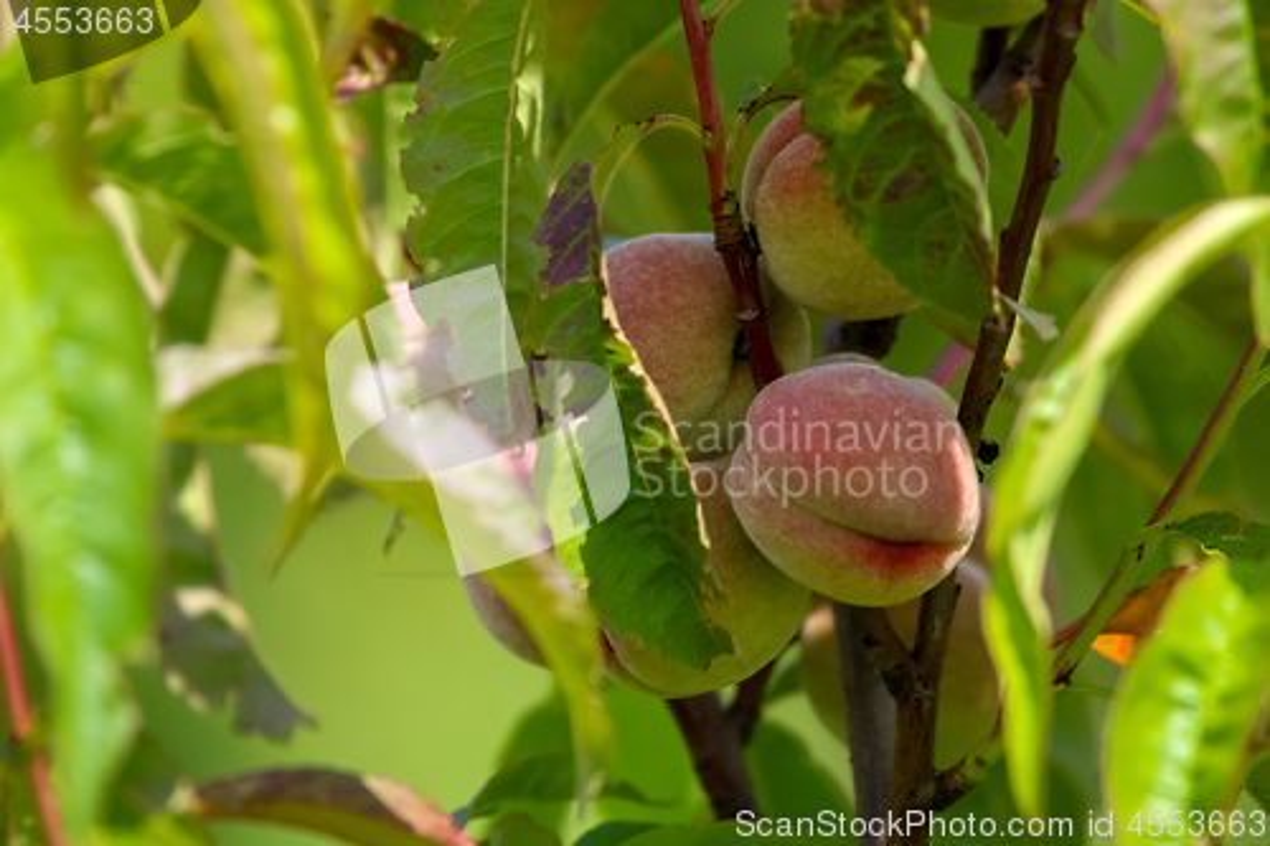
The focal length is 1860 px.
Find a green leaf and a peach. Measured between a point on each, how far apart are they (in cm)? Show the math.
Green leaf: at (656, 468), depth ≈ 41.6 cm
Peach: at (857, 481), depth ≈ 42.3 cm
Offset in the image plane ≈ 4.6 cm
Depth offset = 42.3 - 41.6 = 0.7 cm
Distance = √(offset in the image plane² + depth offset²) = √(4.6² + 0.7²) = 4.7 cm
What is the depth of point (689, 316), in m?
0.452
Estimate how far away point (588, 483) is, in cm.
41.6
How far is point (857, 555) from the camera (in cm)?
42.6
